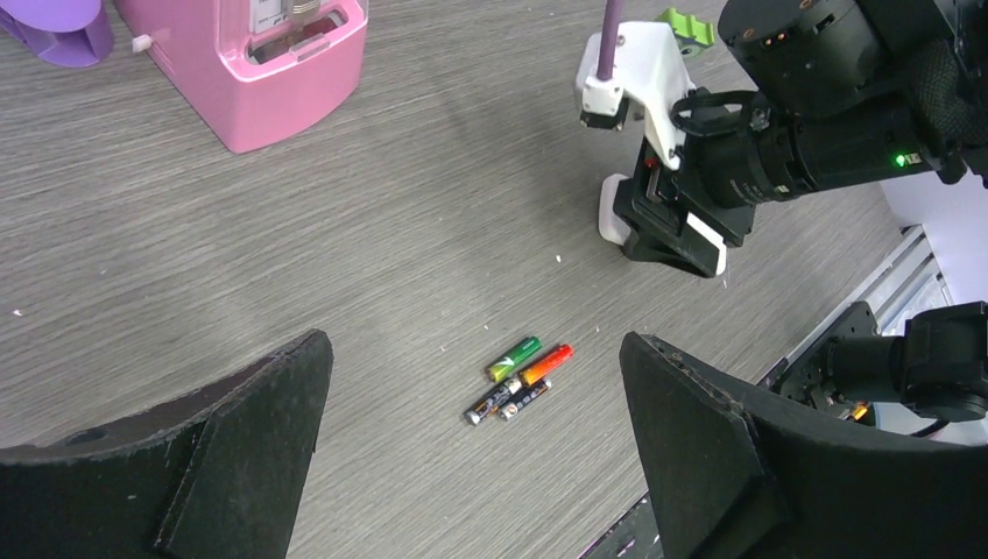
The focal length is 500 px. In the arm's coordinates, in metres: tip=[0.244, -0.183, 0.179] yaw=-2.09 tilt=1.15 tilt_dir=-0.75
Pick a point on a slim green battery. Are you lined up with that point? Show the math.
Slim green battery: pixel (520, 354)
Going straight down, the gripper lands at: (355, 368)
Offset right in the picture ≈ 0.106 m
Offset up in the picture ≈ 0.011 m
Picture right, in the arm's axes = (cos(yaw), sin(yaw)) = (cos(-2.09), sin(-2.09)) = (-0.496, -0.868)
Picture up, in the arm's axes = (-sin(yaw), cos(yaw)) = (0.868, -0.496)
Move = offset right * picture right + offset up * picture up = 0.106 * (-0.496, -0.868) + 0.011 * (0.868, -0.496) = (-0.043, -0.097) m
New position = tip + move = (0.244, -0.183) + (-0.043, -0.097) = (0.201, -0.280) m
Distance to move = sqrt((-0.043)^2 + (-0.097)^2) = 0.106 m
Lined up (within 0.02 m)? 0.106 >= 0.02, so no
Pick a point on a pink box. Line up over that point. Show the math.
Pink box: pixel (259, 101)
Going straight down, the gripper lands at: (355, 368)
Offset right in the picture ≈ -0.067 m
Offset up in the picture ≈ 0.127 m
Picture right, in the arm's axes = (cos(yaw), sin(yaw)) = (cos(-2.09), sin(-2.09)) = (-0.496, -0.868)
Picture up, in the arm's axes = (-sin(yaw), cos(yaw)) = (0.868, -0.496)
Move = offset right * picture right + offset up * picture up = -0.067 * (-0.496, -0.868) + 0.127 * (0.868, -0.496) = (0.143, -0.005) m
New position = tip + move = (0.244, -0.183) + (0.143, -0.005) = (0.387, -0.188) m
Distance to move = sqrt(0.143^2 + (-0.005)^2) = 0.143 m
Lined up before moving (within 0.02 m)? 0.143 >= 0.02, so no
